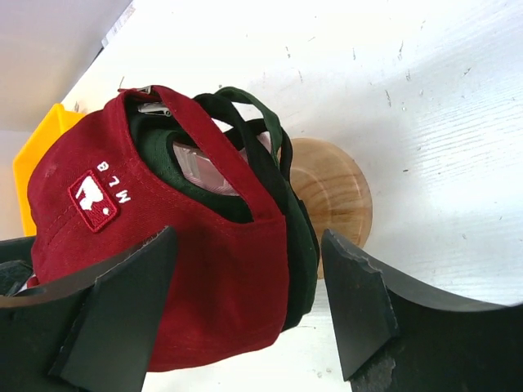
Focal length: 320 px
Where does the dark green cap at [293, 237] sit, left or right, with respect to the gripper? right
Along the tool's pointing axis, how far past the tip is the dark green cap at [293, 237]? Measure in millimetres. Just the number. 17
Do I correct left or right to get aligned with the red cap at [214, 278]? left
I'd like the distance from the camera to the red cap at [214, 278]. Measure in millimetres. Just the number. 160
